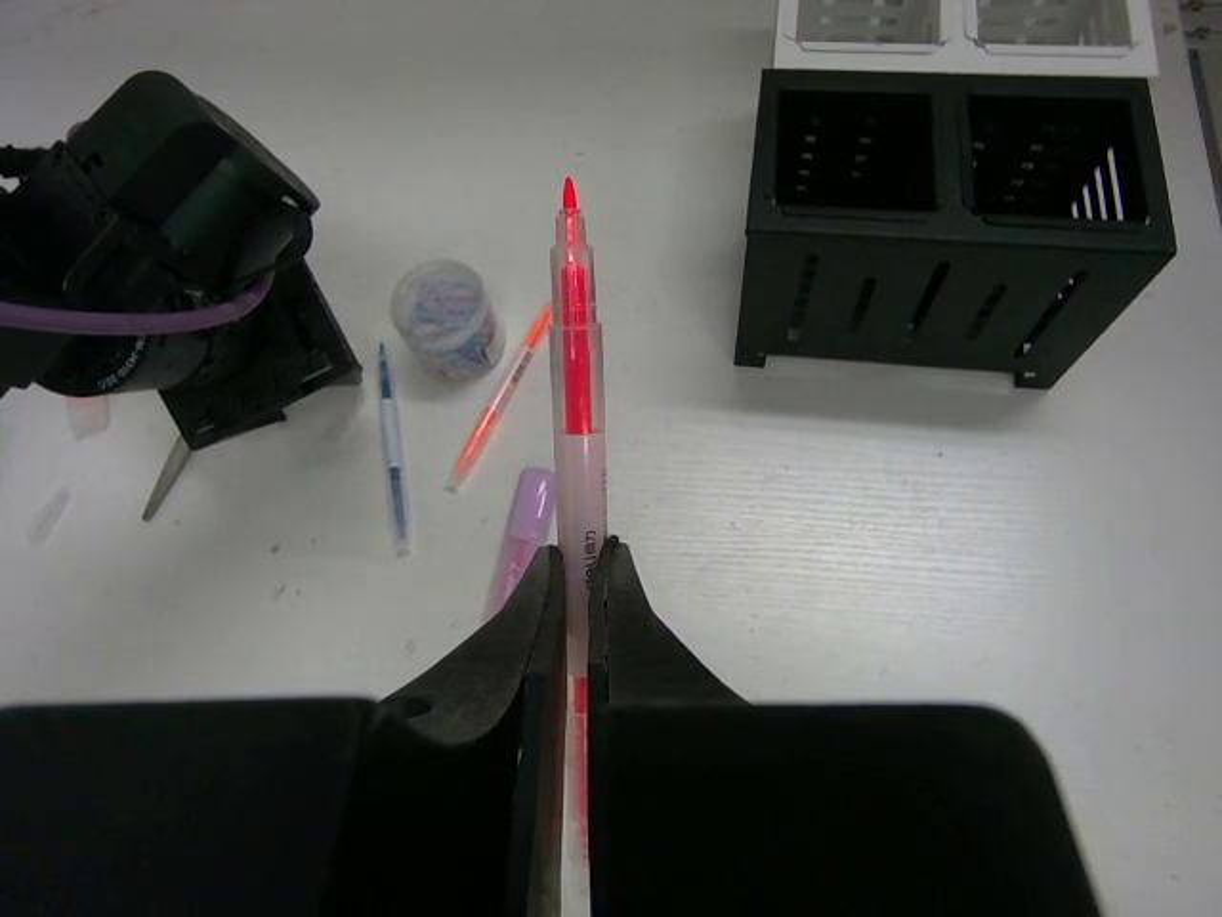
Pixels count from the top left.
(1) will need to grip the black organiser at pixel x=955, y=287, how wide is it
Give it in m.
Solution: Close to 0.187 m.
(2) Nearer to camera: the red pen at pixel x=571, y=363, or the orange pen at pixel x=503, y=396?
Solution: It's the red pen.
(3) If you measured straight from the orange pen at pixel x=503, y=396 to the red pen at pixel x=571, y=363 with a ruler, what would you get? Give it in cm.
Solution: ~34.6 cm
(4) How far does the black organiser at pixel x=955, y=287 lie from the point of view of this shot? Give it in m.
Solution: It's 0.370 m away.
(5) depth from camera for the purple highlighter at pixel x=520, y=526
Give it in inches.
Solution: Around 17.1 in.
